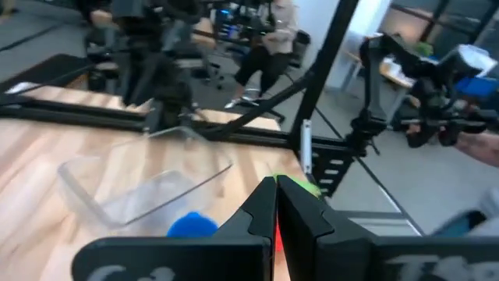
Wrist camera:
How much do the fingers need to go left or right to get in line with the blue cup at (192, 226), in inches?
4.2 inches to the left

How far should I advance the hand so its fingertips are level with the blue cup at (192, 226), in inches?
9.6 inches

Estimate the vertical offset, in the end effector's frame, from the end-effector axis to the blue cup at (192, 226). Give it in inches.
8.4 inches down

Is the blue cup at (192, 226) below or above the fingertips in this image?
below

